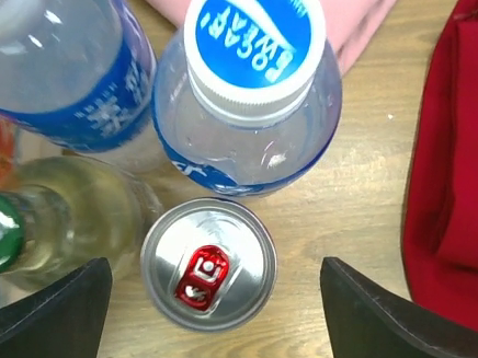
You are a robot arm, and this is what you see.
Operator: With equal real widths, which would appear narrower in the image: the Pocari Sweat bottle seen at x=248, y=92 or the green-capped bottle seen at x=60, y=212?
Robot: the green-capped bottle
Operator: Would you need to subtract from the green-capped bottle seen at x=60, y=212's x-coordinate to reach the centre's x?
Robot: no
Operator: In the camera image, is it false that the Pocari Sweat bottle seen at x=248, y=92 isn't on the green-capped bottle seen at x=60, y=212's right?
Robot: yes
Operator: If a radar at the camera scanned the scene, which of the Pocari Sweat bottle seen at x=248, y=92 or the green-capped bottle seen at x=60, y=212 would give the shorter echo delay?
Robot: the Pocari Sweat bottle
